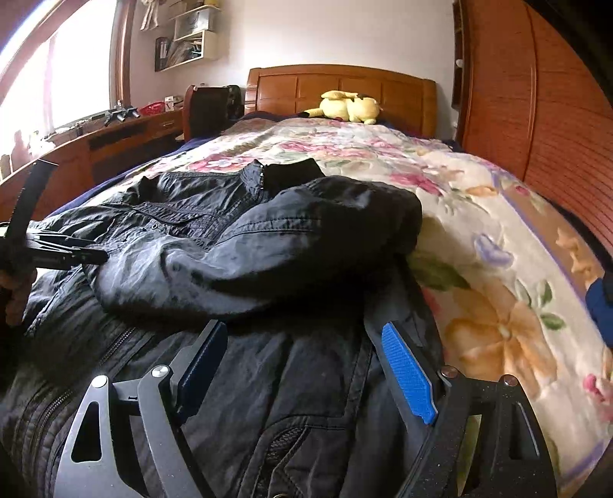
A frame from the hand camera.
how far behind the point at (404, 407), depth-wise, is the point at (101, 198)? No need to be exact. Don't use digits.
thirty-eight centimetres
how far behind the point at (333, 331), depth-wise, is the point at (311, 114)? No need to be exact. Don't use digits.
one hundred eleven centimetres
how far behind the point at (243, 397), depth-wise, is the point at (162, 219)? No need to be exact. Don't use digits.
seventeen centimetres
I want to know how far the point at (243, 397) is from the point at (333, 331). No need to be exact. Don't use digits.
nine centimetres
